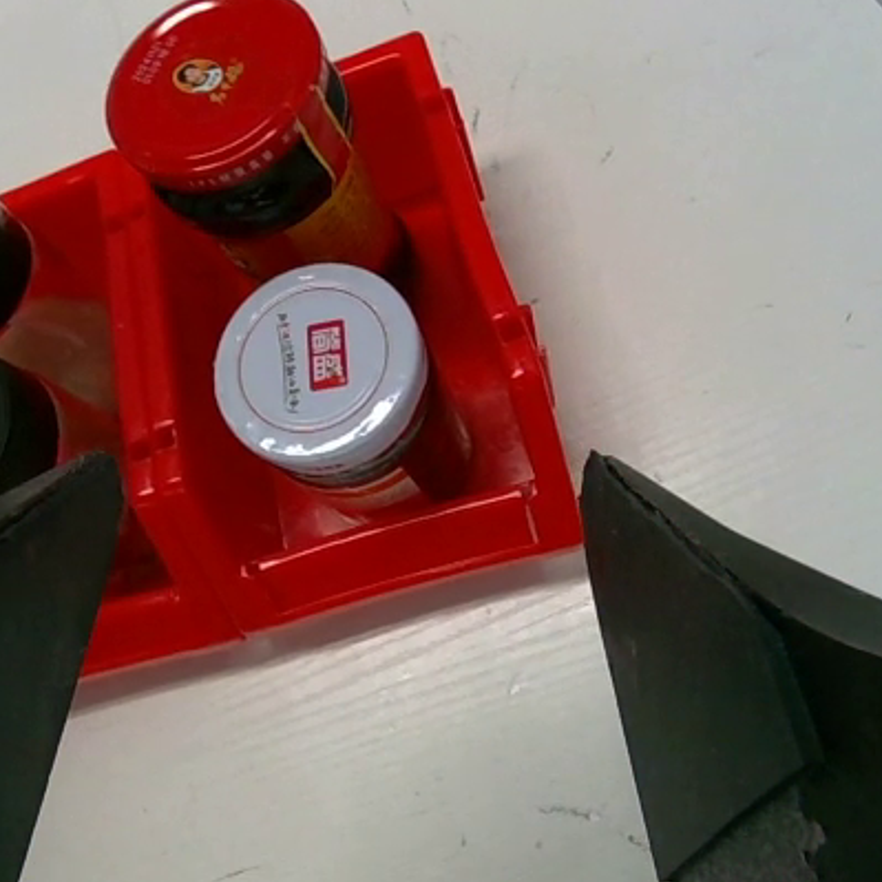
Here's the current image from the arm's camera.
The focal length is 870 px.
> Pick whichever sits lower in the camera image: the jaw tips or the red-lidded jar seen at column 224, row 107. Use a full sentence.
The jaw tips are lower in the camera image.
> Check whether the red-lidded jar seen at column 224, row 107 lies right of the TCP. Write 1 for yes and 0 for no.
0
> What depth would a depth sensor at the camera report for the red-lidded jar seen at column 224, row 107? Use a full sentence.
The estimated depth of the red-lidded jar seen at column 224, row 107 from the camera is 234 mm.
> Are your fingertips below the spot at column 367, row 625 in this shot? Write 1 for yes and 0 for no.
0.
